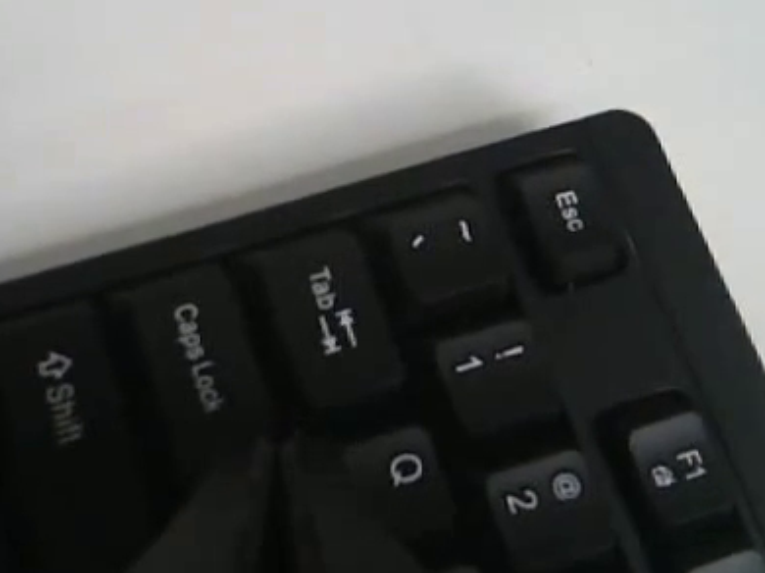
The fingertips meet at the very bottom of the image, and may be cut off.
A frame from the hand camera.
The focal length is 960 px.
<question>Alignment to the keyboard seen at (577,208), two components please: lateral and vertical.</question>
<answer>Go 4.5 cm to the right and 3.5 cm up.</answer>
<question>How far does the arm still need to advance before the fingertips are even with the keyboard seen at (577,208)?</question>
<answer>3.4 cm more.</answer>
